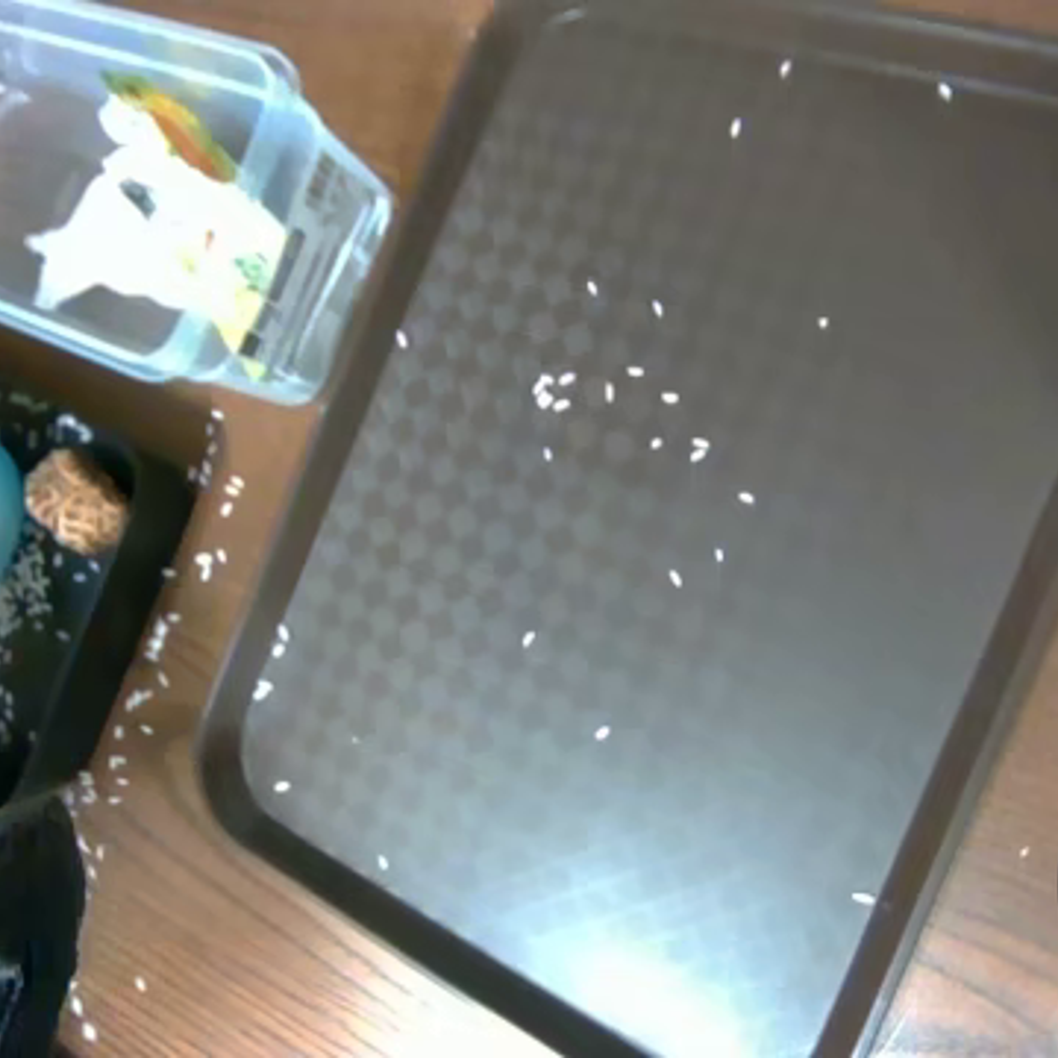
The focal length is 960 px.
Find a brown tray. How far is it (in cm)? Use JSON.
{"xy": [853, 216], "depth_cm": 36.4}
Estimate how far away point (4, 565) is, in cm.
47.8
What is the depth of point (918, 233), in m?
0.355
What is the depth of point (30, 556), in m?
0.484
